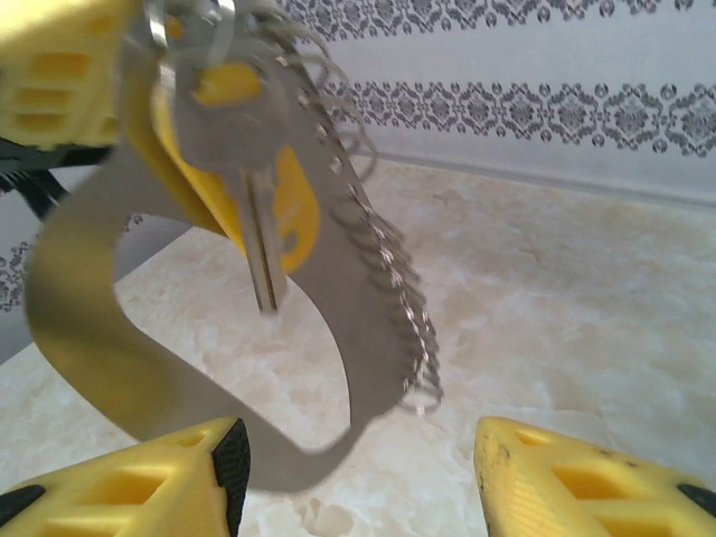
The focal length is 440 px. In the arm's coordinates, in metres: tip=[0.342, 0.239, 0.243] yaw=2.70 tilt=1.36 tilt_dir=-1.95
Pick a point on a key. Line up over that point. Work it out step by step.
Key: at (255, 224)
Where the gripper would land: below the picture
Offset right in the picture ≈ -0.008 m
Offset up in the picture ≈ 0.023 m
Picture right, in the arm's axes = (cos(yaw), sin(yaw)) = (cos(2.70), sin(2.70)) = (-0.904, 0.427)
Picture up, in the arm's axes = (-sin(yaw), cos(yaw)) = (-0.427, -0.904)
Move = offset right × picture right + offset up × picture up = -0.008 × (-0.904, 0.427) + 0.023 × (-0.427, -0.904) = (-0.003, -0.024) m
Goal = tip + move = (0.342, 0.239) + (-0.003, -0.024) = (0.339, 0.215) m
Distance to move = √((-0.003)² + (-0.024)²) = 0.024 m
Already lined up (within 0.02 m)? 0.024 ≥ 0.02, so no
